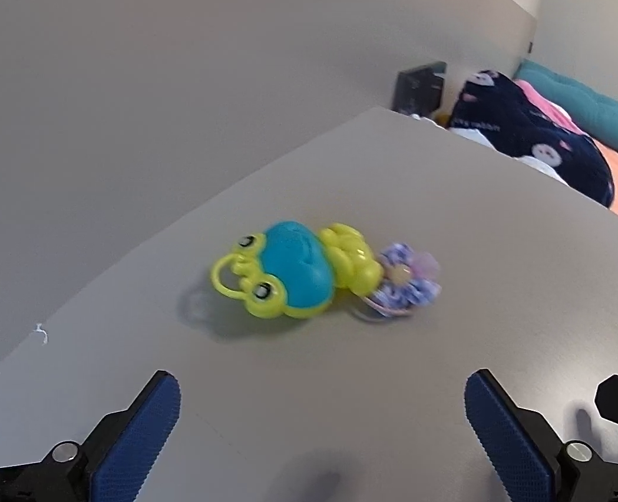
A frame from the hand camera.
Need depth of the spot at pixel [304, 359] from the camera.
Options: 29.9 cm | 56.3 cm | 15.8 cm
15.8 cm
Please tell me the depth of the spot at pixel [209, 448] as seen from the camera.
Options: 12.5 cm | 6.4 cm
12.5 cm
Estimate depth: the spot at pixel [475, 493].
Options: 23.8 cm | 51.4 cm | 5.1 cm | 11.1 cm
11.1 cm
